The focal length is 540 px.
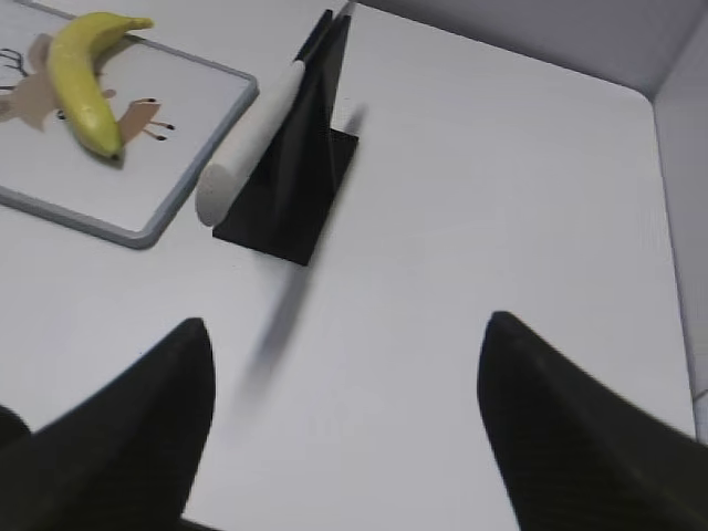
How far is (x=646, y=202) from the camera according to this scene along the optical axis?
526mm

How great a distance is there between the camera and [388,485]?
1.081ft

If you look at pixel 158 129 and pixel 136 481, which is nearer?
pixel 136 481

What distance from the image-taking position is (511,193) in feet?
1.651

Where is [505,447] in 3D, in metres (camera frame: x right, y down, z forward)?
(0.029, 0.040, 0.107)

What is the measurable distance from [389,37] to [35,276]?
44.3 centimetres

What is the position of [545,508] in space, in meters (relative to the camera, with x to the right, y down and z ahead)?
(0.031, 0.043, 0.089)

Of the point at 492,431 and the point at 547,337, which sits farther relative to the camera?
the point at 547,337

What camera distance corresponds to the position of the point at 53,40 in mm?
463

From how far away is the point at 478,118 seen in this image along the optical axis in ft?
1.838

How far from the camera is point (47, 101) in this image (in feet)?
1.515

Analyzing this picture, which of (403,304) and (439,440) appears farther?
(403,304)

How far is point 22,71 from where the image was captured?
479 mm

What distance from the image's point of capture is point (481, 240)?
461 mm

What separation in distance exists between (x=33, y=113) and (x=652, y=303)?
534 mm

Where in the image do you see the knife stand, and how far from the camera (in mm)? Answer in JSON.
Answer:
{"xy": [290, 166], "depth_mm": 373}

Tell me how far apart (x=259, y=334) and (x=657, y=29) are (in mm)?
552

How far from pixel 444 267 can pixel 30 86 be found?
0.384 m
